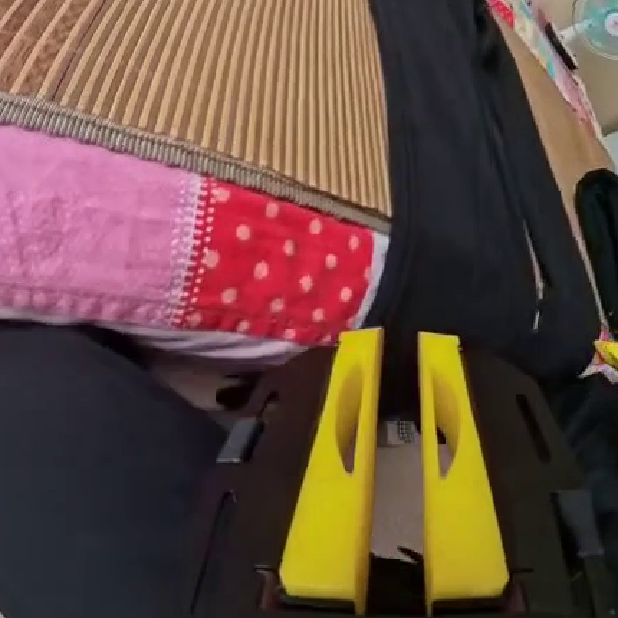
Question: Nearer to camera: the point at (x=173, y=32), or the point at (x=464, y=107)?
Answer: point at (x=173, y=32)

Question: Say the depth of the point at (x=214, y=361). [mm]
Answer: 304

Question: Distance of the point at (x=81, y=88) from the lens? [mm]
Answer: 204

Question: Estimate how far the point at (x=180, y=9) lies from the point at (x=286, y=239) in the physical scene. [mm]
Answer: 203

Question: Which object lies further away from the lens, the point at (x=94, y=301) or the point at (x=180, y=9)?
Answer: point at (x=180, y=9)

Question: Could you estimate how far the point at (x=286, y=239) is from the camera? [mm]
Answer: 271

